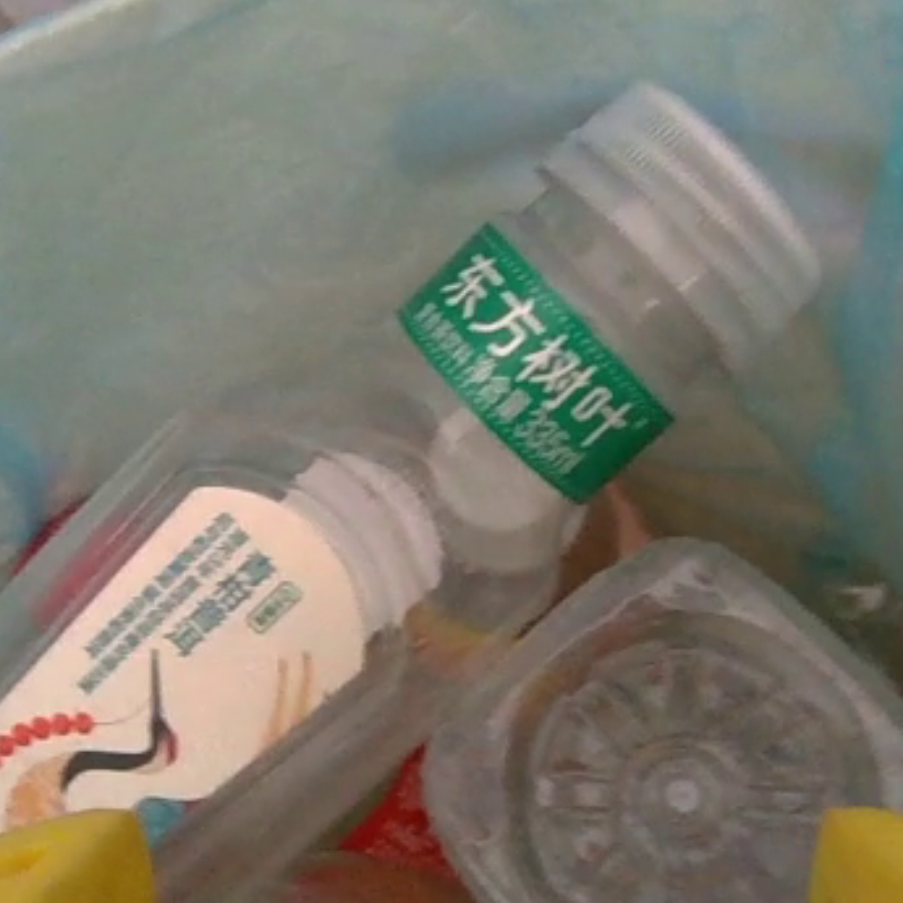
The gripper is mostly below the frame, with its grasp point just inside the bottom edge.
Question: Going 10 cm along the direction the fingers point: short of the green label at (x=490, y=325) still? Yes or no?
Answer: no

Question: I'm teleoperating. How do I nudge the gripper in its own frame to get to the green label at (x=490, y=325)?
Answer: 0.2 cm to the right, 2.9 cm up and 6.7 cm forward

